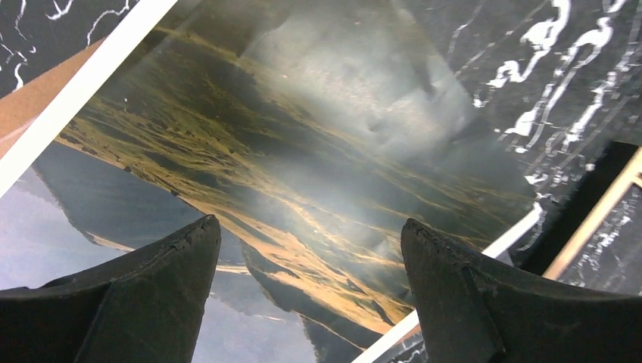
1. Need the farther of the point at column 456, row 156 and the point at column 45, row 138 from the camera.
point at column 456, row 156
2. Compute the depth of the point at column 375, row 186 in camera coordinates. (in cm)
23.0
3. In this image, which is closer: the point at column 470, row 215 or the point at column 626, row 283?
point at column 470, row 215
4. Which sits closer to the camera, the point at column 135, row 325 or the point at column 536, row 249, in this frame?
point at column 135, row 325
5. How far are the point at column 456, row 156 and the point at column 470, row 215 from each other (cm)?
5.1
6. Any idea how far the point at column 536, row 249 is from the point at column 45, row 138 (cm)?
36.8
